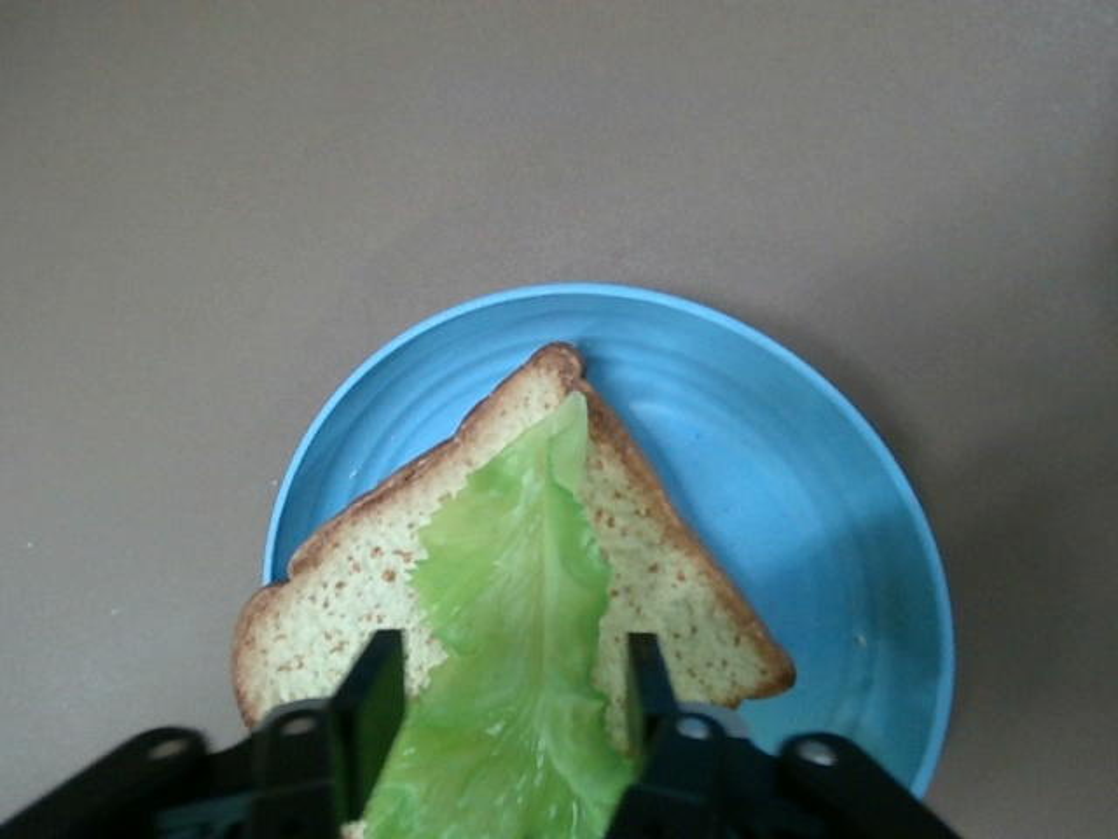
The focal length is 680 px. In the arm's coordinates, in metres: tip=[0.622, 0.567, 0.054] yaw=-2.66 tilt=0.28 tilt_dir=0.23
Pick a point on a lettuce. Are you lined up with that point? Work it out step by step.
Lettuce: pixel (502, 752)
Going straight down, the gripper lands at: (537, 645)
Gap right in the image ≈ -0.009 m
Gap up in the image ≈ -0.027 m
Image right, in the arm's axes = (cos(yaw), sin(yaw)) = (cos(-2.66), sin(-2.66)) = (-0.886, -0.463)
Image up, in the arm's axes = (-sin(yaw), cos(yaw)) = (0.463, -0.886)
Move = gap right * image right + gap up * image up = -0.009 * (-0.886, -0.463) + (-0.027) * (0.463, -0.886) = (-0.005, 0.028) m
New position = tip + move = (0.622, 0.567) + (-0.005, 0.028) = (0.617, 0.595) m
Length of the move = sqrt((-0.005)^2 + 0.028^2) = 0.028 m
Lined up (within 0.02 m)? 0.028 >= 0.02, so no
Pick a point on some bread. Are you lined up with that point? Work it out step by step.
Bread: pixel (304, 628)
Going straight down, the gripper lands at: (537, 645)
Gap right in the image ≈ -0.070 m
Gap up in the image ≈ 0.000 m
Image right, in the arm's axes = (cos(yaw), sin(yaw)) = (cos(-2.66), sin(-2.66)) = (-0.886, -0.463)
Image up, in the arm's axes = (-sin(yaw), cos(yaw)) = (0.463, -0.886)
Move = gap right * image right + gap up * image up = -0.070 * (-0.886, -0.463) + 0.000 * (0.463, -0.886) = (0.062, 0.032) m
New position = tip + move = (0.622, 0.567) + (0.062, 0.032) = (0.684, 0.599) m
Length of the move = sqrt(0.062^2 + 0.032^2) = 0.070 m
Lined up (within 0.02 m)? 0.070 >= 0.02, so no
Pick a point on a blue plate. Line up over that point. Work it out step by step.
Blue plate: pixel (766, 458)
Going straight down, the gripper lands at: (537, 645)
Gap right in the image ≈ 0.059 m
Gap up in the image ≈ 0.047 m
Image right, in the arm's axes = (cos(yaw), sin(yaw)) = (cos(-2.66), sin(-2.66)) = (-0.886, -0.463)
Image up, in the arm's axes = (-sin(yaw), cos(yaw)) = (0.463, -0.886)
Move = gap right * image right + gap up * image up = 0.059 * (-0.886, -0.463) + 0.047 * (0.463, -0.886) = (-0.031, -0.069) m
New position = tip + move = (0.622, 0.567) + (-0.031, -0.069) = (0.591, 0.498) m
Length of the move = sqrt((-0.031)^2 + (-0.069)^2) = 0.076 m
Lined up before moving (within 0.02 m)? 0.076 >= 0.02, so no
